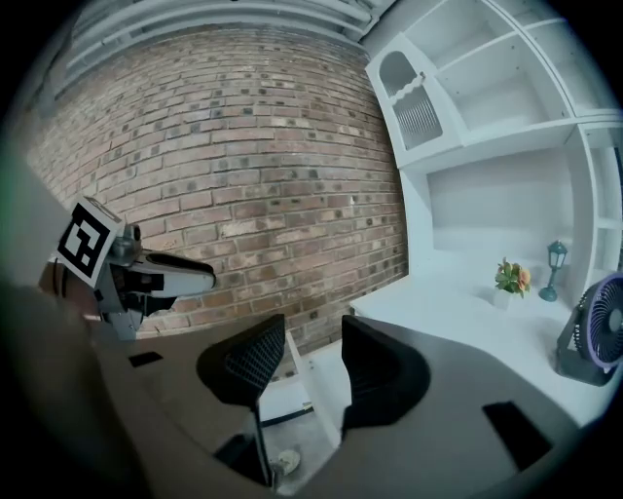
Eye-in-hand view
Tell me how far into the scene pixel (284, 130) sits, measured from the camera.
Looks like 50.4 cm.

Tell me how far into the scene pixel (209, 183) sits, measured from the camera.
Looks like 42.8 cm.

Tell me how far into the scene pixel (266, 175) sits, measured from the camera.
Looks like 49.8 cm.

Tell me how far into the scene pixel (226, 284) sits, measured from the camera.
Looks like 47.3 cm.

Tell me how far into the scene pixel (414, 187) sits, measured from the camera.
Looks like 60.6 cm.

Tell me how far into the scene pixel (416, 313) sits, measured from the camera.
Looks like 36.8 cm.

